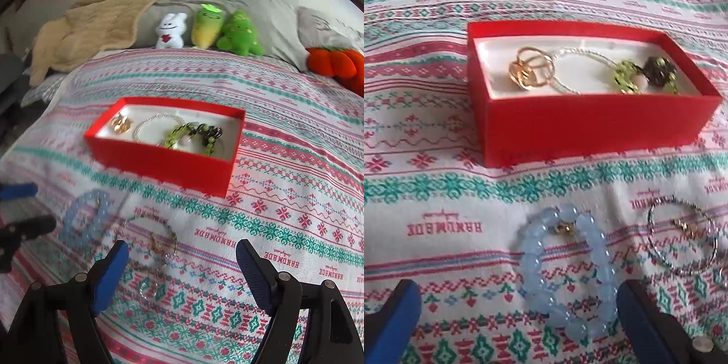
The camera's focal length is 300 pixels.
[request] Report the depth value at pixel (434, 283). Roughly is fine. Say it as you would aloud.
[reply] fourteen centimetres
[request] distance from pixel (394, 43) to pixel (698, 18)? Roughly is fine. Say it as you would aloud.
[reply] forty-seven centimetres
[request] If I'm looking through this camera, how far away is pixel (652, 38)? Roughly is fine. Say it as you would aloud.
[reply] twenty-five centimetres
